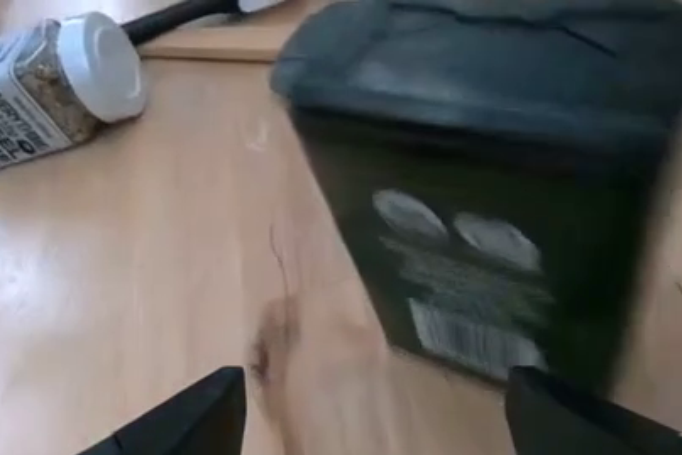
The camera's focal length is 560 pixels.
Input: Does moving the bottle @ 14,100 leftward, as the camera sees it, eat into the gap between it and the lid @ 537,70?
Output: no
Input: If the aim is to nudge the white cap @ 97,51 so it ends up further from the lid, should the gripper contact the white cap @ 97,51 on its left or right side from the camera's perspective?
Output: right
Input: In the OpenGL convention, where the camera looks down the negative z axis, which object has the more negative z value, the lid or the white cap @ 97,51?
Output: the white cap
